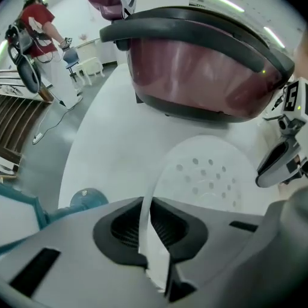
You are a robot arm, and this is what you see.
Tell me the distance from the camera to the white table seen at (104, 139). [cm] Answer: about 18.3 centimeters
Estimate how far from the lens pixel (162, 113) is. [cm] Answer: about 21.7 centimeters
Along the optical axis, what's the offset from pixel (155, 103) to pixel (139, 105) in cm? Answer: about 8.7 centimeters
Camera-to-pixel (125, 171) range in cm? Answer: about 15.5 centimeters
